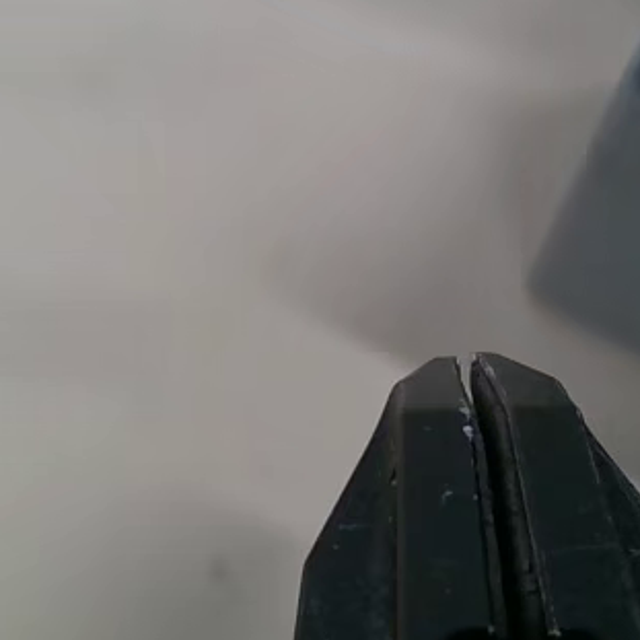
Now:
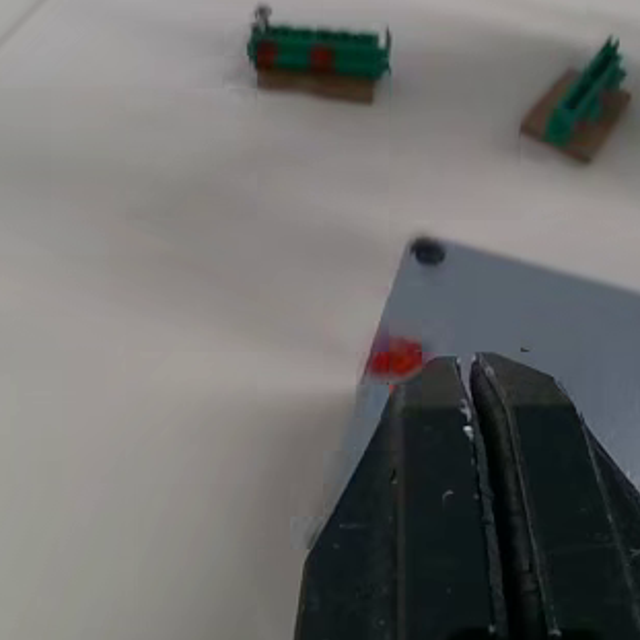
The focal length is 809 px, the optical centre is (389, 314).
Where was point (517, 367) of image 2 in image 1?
on the gripper
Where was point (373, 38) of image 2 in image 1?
out of view
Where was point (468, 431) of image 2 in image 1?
on the gripper
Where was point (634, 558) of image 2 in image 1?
on the gripper
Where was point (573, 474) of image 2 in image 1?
on the gripper
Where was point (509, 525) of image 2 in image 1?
on the gripper
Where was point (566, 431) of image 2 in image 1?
on the gripper
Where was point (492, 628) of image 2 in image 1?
on the gripper
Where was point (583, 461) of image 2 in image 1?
on the gripper
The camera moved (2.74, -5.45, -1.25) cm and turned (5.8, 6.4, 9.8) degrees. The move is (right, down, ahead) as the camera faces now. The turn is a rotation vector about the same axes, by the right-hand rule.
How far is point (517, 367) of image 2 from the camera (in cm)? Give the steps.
In image 1: it moves with the camera, so can't triangulate
Depth ≈ 8.6 cm
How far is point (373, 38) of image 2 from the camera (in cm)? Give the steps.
In image 1: out of view, so can't triangulate
Depth ≈ 26.0 cm
